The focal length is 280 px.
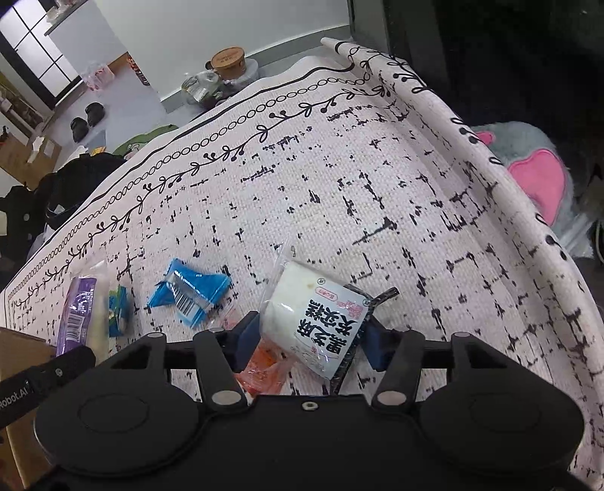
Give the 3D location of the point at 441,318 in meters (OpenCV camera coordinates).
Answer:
(0.080, 0.043, 0.156)

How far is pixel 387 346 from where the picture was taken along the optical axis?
0.309 ft

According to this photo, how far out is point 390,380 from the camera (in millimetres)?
64

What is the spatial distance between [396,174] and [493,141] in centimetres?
7.7

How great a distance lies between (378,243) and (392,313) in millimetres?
47

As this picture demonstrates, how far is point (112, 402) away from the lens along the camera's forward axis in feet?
0.14

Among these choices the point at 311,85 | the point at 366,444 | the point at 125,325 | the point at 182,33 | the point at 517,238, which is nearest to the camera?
the point at 366,444

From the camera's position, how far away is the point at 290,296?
5.24 inches

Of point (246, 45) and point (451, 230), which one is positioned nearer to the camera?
point (451, 230)

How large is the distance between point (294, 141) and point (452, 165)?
129mm

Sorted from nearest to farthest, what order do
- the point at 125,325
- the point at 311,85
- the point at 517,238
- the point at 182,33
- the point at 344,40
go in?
the point at 517,238
the point at 125,325
the point at 311,85
the point at 182,33
the point at 344,40

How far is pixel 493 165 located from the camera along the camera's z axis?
0.13 metres

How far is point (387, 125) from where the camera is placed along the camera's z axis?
21.2 cm

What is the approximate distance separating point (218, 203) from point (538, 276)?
0.23 metres

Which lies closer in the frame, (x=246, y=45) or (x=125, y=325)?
(x=125, y=325)

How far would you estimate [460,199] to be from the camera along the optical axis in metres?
0.18

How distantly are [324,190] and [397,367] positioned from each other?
0.509 feet

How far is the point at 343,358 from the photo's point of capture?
11.8cm

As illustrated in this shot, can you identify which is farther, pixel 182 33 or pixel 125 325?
pixel 182 33

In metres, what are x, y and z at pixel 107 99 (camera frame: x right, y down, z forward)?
(-1.351, -0.990, 1.316)

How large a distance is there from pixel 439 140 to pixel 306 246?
127 millimetres

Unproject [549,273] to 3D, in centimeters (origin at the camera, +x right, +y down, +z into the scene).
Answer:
(13.0, 1.4, 11.2)

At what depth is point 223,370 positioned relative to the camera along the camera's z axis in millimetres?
68
